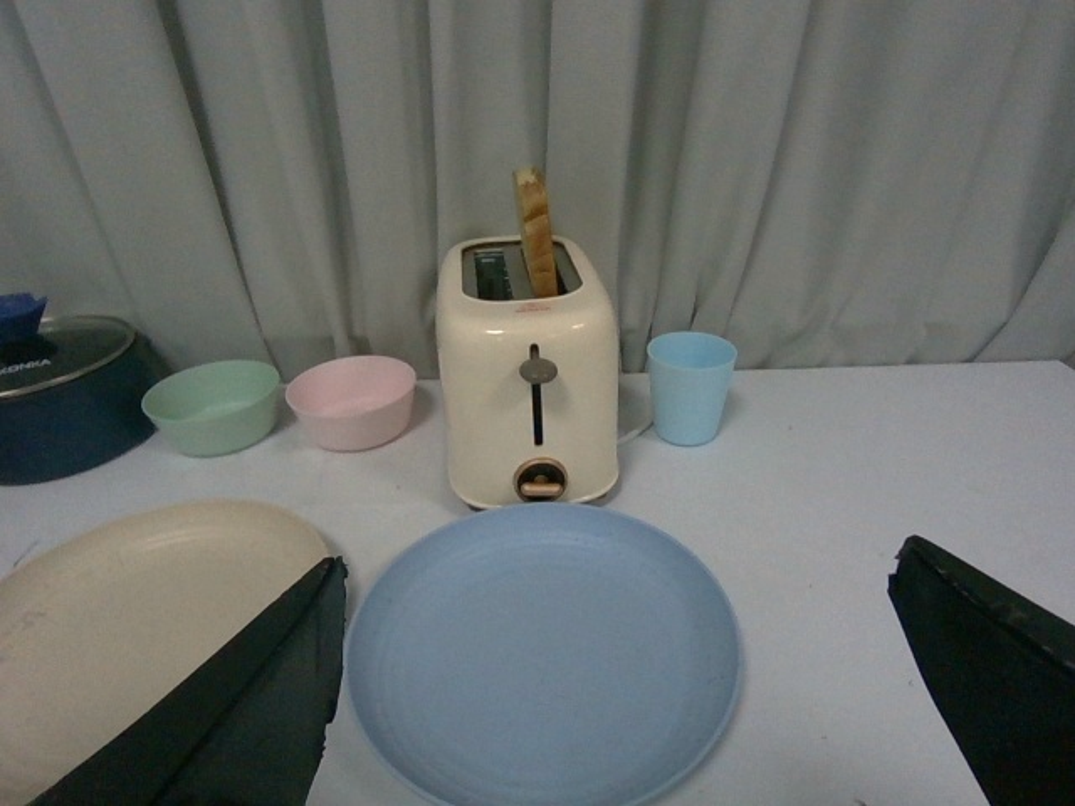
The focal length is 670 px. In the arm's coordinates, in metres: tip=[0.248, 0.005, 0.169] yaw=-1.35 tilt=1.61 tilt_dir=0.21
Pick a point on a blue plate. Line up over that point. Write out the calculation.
Blue plate: at (541, 650)
Where the gripper would land: below the image
Gap right in the image ≈ -0.013 m
Gap up in the image ≈ 0.211 m
Image right, in the arm's axes = (cos(yaw), sin(yaw)) = (cos(-1.35), sin(-1.35)) = (0.219, -0.976)
Image up, in the arm's axes = (-sin(yaw), cos(yaw)) = (0.976, 0.219)
Move = gap right × image right + gap up × image up = -0.013 × (0.219, -0.976) + 0.211 × (0.976, 0.219) = (0.203, 0.059) m
Goal = tip + move = (0.248, 0.005) + (0.203, 0.059) = (0.451, 0.064) m
Length of the move = √(0.203² + 0.059²) = 0.211 m
Already lined up (within 0.02 m)? 0.211 ≥ 0.02, so no
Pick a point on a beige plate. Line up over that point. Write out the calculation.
Beige plate: at (133, 622)
Where the gripper would land: below the image
Gap right in the image ≈ -0.277 m
Gap up in the image ≈ 0.237 m
Image right, in the arm's axes = (cos(yaw), sin(yaw)) = (cos(-1.35), sin(-1.35)) = (0.219, -0.976)
Image up, in the arm's axes = (-sin(yaw), cos(yaw)) = (0.976, 0.219)
Move = gap right × image right + gap up × image up = -0.277 × (0.219, -0.976) + 0.237 × (0.976, 0.219) = (0.171, 0.322) m
Goal = tip + move = (0.248, 0.005) + (0.171, 0.322) = (0.419, 0.327) m
Length of the move = √(0.171² + 0.322²) = 0.365 m
Already lined up (within 0.02 m)? 0.365 ≥ 0.02, so no
